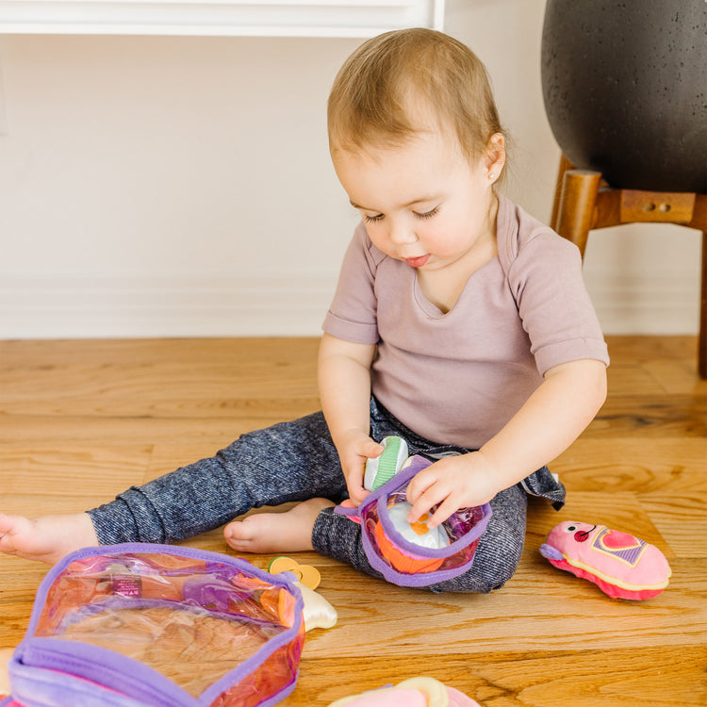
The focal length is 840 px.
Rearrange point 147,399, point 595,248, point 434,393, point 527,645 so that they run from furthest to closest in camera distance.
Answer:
point 595,248 → point 147,399 → point 434,393 → point 527,645

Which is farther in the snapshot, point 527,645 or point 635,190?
point 635,190

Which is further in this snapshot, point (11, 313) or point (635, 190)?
point (11, 313)

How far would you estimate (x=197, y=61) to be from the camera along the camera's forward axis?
1395 millimetres

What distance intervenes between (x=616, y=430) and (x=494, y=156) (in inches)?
21.4

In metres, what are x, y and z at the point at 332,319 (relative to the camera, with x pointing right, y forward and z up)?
(-0.03, 1.00, 0.04)

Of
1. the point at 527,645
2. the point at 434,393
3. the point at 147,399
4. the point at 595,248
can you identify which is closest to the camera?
the point at 527,645

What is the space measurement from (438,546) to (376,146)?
37 centimetres

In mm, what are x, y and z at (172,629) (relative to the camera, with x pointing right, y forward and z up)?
(-164, 757, -249)

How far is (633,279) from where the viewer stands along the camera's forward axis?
1584 millimetres

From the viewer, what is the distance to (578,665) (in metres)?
0.76

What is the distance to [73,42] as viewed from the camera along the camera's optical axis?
137cm

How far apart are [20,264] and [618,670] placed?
120 cm

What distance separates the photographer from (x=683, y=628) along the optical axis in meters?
0.81

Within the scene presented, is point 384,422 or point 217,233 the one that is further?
point 217,233

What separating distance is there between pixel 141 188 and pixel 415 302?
0.73 meters

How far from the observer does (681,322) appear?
1.61 m

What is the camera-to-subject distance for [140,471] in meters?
1.08

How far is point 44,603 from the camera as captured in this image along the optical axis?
71cm

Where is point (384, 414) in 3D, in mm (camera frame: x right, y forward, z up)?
(37, 1003, -73)

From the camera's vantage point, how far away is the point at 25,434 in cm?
117

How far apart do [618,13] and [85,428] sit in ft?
2.90

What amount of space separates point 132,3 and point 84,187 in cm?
50
